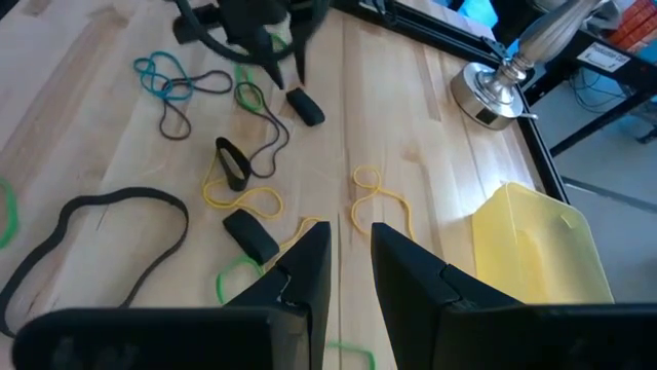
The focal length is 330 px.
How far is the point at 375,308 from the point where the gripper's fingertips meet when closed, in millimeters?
235

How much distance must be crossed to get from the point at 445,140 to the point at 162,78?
1.258ft

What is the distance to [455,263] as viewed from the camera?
0.384 metres

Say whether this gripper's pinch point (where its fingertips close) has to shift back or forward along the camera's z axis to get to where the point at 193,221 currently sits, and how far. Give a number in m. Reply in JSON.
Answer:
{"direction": "forward", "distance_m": 0.188}

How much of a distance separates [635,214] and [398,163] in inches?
110.09

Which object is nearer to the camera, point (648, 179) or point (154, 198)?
point (154, 198)

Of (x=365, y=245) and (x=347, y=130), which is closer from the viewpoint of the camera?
(x=365, y=245)

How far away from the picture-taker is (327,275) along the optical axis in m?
0.087

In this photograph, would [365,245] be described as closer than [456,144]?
Yes

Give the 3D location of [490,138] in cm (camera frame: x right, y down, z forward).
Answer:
(26.9, -7.4, 54.6)

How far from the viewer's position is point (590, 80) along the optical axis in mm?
3040

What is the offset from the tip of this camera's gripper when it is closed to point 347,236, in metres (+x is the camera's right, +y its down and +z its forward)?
(0.012, 0.037, 0.239)

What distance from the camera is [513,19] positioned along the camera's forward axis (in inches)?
41.77

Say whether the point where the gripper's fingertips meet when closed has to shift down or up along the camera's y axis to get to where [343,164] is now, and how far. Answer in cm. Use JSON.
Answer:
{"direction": "up", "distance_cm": 4.1}

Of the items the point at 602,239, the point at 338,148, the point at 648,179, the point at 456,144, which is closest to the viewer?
the point at 338,148

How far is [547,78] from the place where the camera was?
5.841 feet

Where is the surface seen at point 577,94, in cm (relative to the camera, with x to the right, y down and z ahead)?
(229.3, -81.6, 301.1)

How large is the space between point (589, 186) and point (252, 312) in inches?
114.08

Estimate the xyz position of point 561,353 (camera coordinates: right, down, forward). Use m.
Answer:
(0.025, 0.018, 0.035)

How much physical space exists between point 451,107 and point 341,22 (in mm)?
232

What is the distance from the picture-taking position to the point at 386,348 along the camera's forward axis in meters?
0.302

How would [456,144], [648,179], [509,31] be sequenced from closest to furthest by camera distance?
[456,144], [509,31], [648,179]

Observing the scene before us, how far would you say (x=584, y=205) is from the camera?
2.141 m

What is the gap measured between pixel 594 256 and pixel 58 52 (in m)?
0.622

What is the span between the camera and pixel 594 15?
1205mm

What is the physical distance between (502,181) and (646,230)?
2.603 meters

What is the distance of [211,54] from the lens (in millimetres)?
408
